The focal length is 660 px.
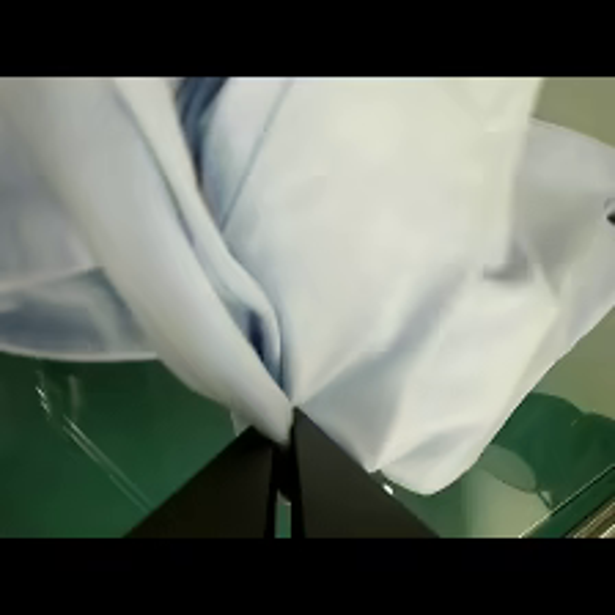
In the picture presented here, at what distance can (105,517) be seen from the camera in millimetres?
245

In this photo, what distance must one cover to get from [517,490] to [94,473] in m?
0.29

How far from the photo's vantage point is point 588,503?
48.4cm

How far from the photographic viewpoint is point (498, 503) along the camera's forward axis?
41.2 cm

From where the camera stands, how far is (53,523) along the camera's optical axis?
0.23 metres

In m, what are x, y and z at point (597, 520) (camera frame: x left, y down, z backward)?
(-0.235, 0.153, -0.499)

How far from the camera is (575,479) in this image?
0.47 m

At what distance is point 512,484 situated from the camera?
419mm

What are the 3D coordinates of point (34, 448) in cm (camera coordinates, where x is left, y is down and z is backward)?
(8.5, 4.4, -22.3)

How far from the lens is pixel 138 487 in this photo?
9.84 inches

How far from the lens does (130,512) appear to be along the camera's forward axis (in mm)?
251

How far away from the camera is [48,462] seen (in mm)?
227

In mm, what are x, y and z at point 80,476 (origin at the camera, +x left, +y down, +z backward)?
(73, 57, -235)
